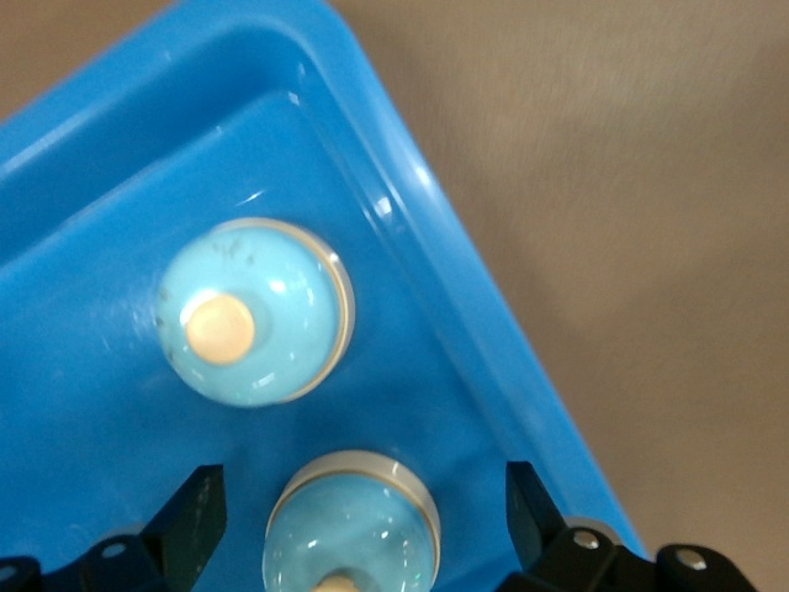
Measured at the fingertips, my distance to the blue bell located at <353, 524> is 1.9 cm.
